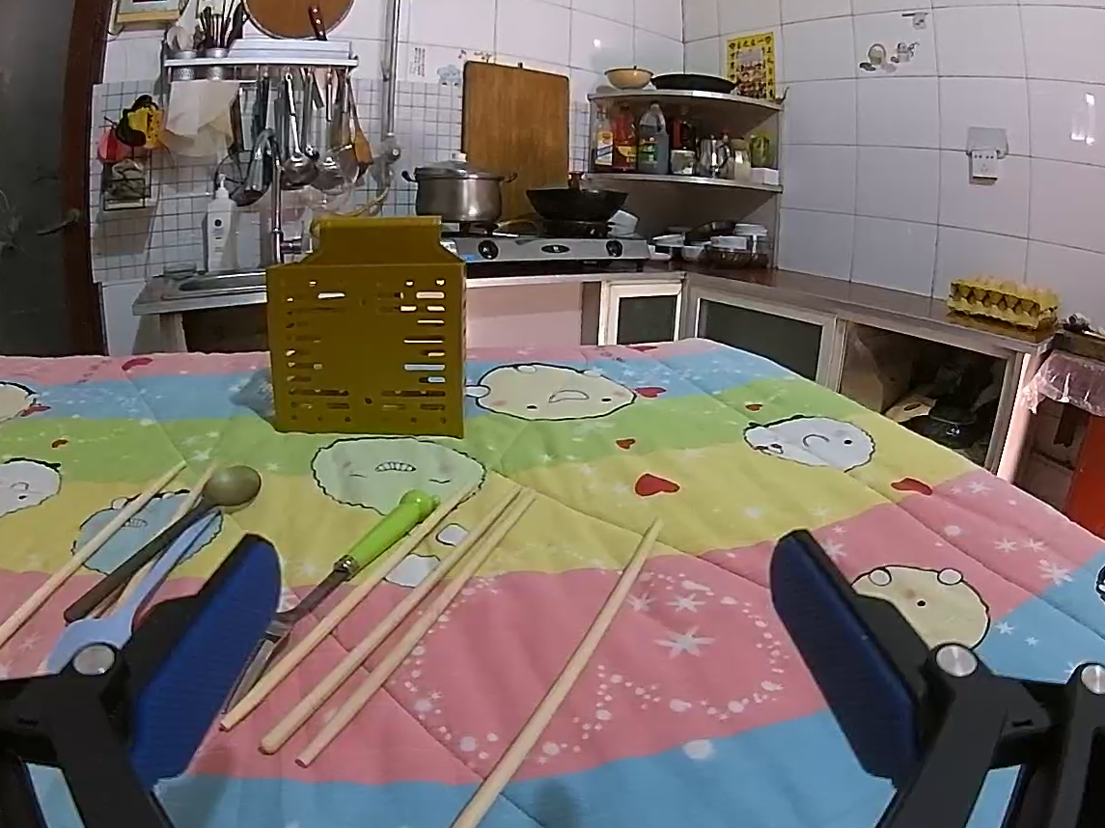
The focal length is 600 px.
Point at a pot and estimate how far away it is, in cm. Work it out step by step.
Position in the image: (453, 190)
Endpoints: (459, 161), (459, 223)
Size in pixels = 223 - 161 = 62 px
True size ~ 17.1 cm
Depth = focal length * true size / size in pixels = 600 * 17.1 / 62 = 165.5 cm
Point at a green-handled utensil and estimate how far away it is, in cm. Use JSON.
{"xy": [415, 504], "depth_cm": 32.5}
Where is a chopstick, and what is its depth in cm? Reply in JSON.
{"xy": [576, 665], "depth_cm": 20.8}
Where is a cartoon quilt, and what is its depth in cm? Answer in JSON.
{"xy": [694, 800], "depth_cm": 14.0}
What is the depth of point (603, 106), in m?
2.166
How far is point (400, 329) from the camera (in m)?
0.432
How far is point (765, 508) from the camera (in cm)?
31.9
